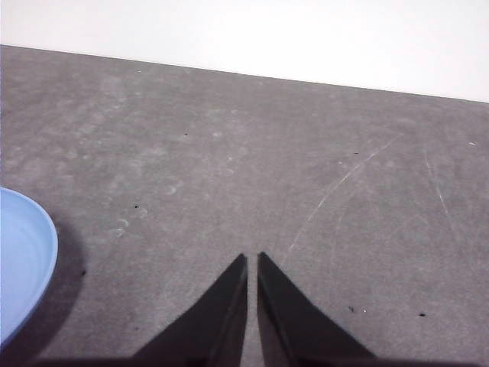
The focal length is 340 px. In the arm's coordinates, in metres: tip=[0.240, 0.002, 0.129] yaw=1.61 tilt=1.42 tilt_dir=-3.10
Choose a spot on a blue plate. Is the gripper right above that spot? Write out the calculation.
Blue plate: pixel (27, 231)
Where the gripper would land: below the image
Error right in the image ≈ -0.166 m
Error up in the image ≈ 0.118 m
Image right, in the arm's axes = (cos(yaw), sin(yaw)) = (cos(1.61), sin(1.61)) = (-0.039, 0.999)
Image up, in the arm's axes = (-sin(yaw), cos(yaw)) = (-0.999, -0.039)
Move = error right × image right + error up × image up = -0.166 × (-0.039, 0.999) + 0.118 × (-0.999, -0.039) = (-0.111, -0.170) m
Target = tip + move = (0.240, 0.002) + (-0.111, -0.170) = (0.129, -0.168) m
Length of the move = √((-0.111)² + (-0.170)²) = 0.203 m
Lined up (within 0.02 m)? 0.203 ≥ 0.02, so no
